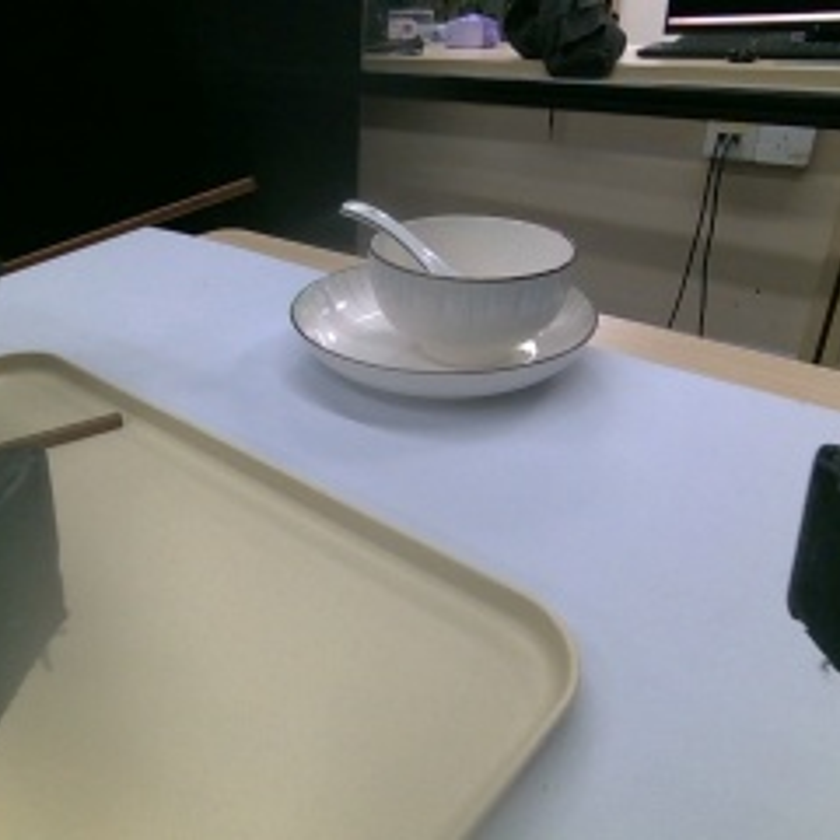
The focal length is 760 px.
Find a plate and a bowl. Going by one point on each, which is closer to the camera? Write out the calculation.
Plate: at (344, 327), depth: about 48.1 cm
Bowl: at (467, 316), depth: about 39.1 cm
Compare the depths: 39.1 < 48.1
Closer to the camera: bowl
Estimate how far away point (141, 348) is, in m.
0.489
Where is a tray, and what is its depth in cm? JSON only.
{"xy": [309, 687], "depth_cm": 24.4}
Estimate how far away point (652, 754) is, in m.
0.224
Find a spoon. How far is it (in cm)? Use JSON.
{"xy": [358, 211], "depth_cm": 44.6}
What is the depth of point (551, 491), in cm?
34.0
